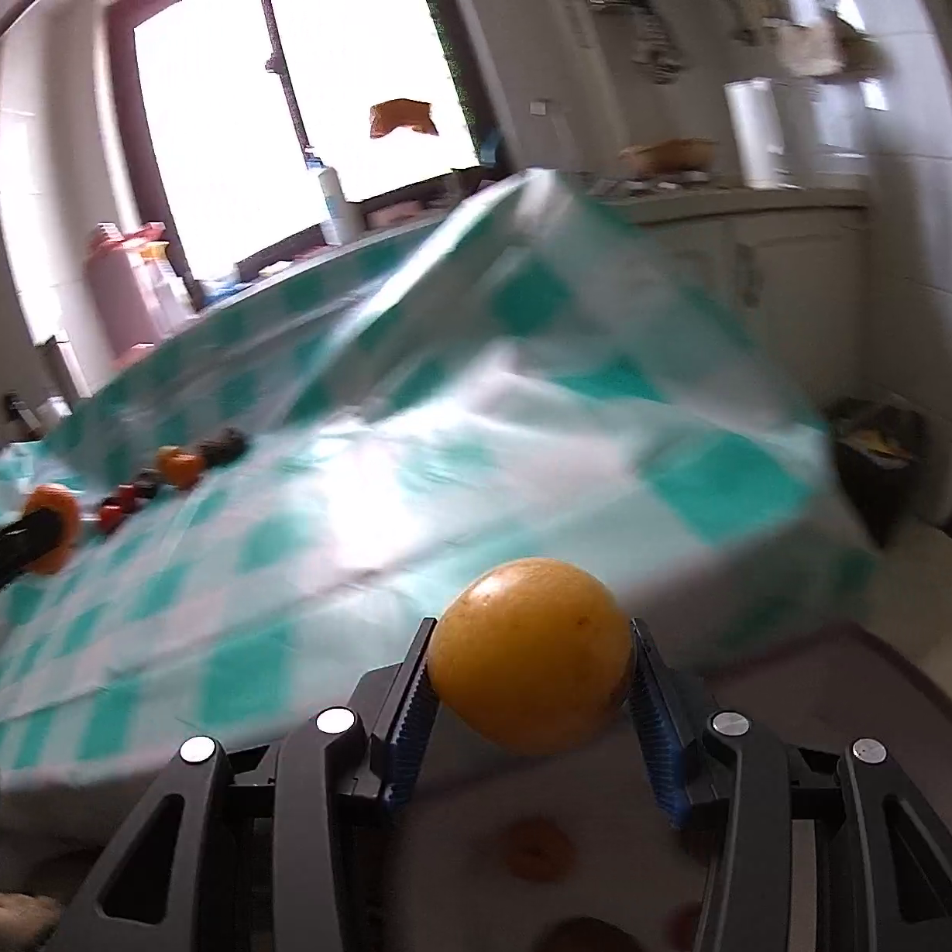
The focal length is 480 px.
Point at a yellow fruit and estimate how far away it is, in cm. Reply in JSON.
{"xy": [528, 655], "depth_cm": 8.6}
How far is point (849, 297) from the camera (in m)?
0.858
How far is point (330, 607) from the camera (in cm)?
19.9
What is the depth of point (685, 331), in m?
0.261
